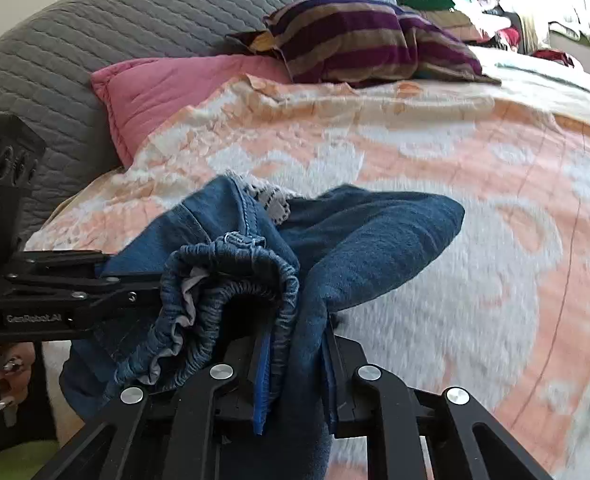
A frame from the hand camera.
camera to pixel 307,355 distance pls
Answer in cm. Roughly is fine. ~9 centimeters.
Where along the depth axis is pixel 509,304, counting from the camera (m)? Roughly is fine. ~0.17 meters.
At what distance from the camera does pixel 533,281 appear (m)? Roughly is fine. ~0.18 meters.
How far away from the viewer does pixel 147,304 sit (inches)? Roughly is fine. ~5 inches.
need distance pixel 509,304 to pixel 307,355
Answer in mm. ~175 millimeters.
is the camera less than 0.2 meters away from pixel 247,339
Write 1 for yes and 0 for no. 1
